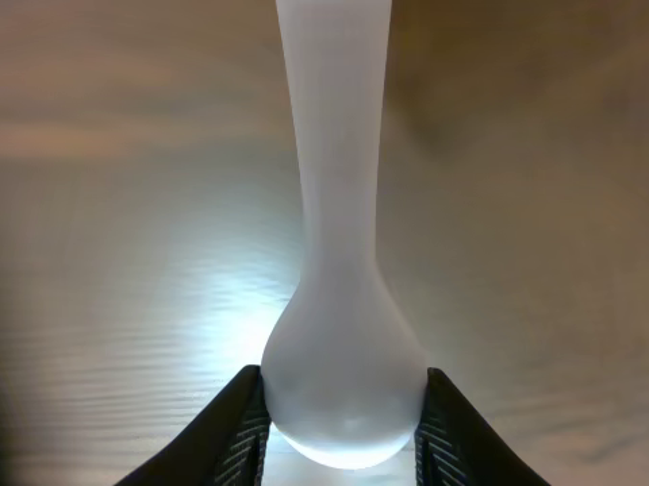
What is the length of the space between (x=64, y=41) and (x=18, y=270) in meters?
0.107

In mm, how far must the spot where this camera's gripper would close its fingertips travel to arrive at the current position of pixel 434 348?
119

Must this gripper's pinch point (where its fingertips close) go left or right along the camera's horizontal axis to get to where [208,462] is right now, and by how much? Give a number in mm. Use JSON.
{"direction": "left", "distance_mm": 20}

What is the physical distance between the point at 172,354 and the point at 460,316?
13.8 cm

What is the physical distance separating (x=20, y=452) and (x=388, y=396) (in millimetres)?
255

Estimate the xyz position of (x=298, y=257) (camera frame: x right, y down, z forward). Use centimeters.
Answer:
(-1.1, 0.6, 19.4)

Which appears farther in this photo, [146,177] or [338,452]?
[146,177]

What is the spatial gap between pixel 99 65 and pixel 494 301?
0.191 m

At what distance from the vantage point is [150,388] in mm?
224

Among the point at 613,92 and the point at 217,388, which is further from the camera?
the point at 217,388

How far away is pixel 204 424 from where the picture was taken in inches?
2.85

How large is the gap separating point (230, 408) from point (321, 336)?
0.068 feet

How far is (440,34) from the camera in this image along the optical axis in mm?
160

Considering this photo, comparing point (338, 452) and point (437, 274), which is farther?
point (437, 274)

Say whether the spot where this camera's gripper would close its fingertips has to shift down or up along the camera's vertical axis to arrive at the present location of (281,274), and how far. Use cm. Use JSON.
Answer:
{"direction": "up", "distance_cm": 2.0}

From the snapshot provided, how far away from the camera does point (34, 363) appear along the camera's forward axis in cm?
22.4

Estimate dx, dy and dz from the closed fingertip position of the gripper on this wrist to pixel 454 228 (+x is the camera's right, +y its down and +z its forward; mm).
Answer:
(52, -40, 89)

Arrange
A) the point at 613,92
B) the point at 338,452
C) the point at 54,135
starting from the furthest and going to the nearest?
the point at 54,135 > the point at 613,92 > the point at 338,452

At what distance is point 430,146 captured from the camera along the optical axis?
174 millimetres

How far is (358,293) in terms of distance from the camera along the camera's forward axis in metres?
0.085

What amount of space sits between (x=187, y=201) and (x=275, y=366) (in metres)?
0.120

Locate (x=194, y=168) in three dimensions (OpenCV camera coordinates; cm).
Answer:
(-5.4, -3.1, 18.5)

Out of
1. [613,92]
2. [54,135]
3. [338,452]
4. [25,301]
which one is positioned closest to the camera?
[338,452]

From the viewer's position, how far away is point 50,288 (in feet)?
0.688

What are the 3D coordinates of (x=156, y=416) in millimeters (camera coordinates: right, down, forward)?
(-87, 90, 229)

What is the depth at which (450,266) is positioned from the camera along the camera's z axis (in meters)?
0.189

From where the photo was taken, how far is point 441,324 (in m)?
0.199
